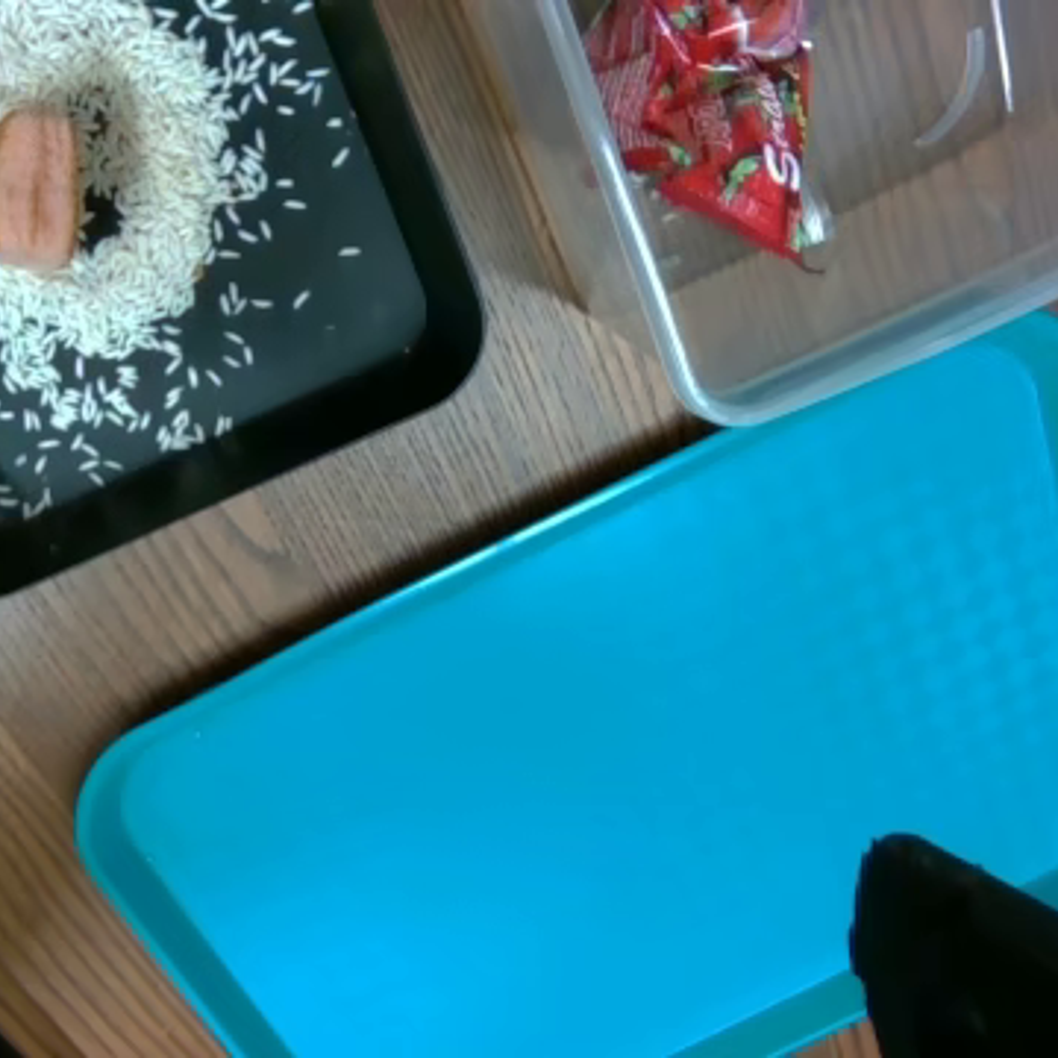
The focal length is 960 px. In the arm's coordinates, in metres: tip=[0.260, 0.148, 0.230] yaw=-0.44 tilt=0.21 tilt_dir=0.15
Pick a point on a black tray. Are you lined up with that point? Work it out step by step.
Black tray: pixel (333, 395)
Spot straight below the gripper: (282, 396)
Offset right in the image ≈ 0.017 m
Offset up in the image ≈ 0.000 m
Image right, in the arm's axes = (cos(yaw), sin(yaw)) = (cos(-0.44), sin(-0.44)) = (0.905, -0.426)
Image up, in the arm's axes = (-sin(yaw), cos(yaw)) = (0.426, 0.905)
Move = offset right × image right + offset up × image up = 0.017 × (0.905, -0.426) + 0.000 × (0.426, 0.905) = (0.015, -0.007) m
New position = tip + move = (0.260, 0.148) + (0.015, -0.007) = (0.275, 0.141) m
Distance to move = √(0.015² + (-0.007)²) = 0.017 m
Lined up (within 0.02 m)? 0.017 < 0.02, so yes
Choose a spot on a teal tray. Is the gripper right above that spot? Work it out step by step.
Teal tray: pixel (483, 839)
Spot straight below the gripper: (282, 396)
Offset right in the image ≈ 0.076 m
Offset up in the image ≈ -0.184 m
Image right, in the arm's axes = (cos(yaw), sin(yaw)) = (cos(-0.44), sin(-0.44)) = (0.905, -0.426)
Image up, in the arm's axes = (-sin(yaw), cos(yaw)) = (0.426, 0.905)
Move = offset right × image right + offset up × image up = 0.076 × (0.905, -0.426) + (-0.184) × (0.426, 0.905) = (-0.010, -0.199) m
New position = tip + move = (0.260, 0.148) + (-0.010, -0.199) = (0.250, -0.051) m
Distance to move = √((-0.010)² + (-0.199)²) = 0.199 m
Lined up (within 0.02 m)? 0.199 ≥ 0.02, so no
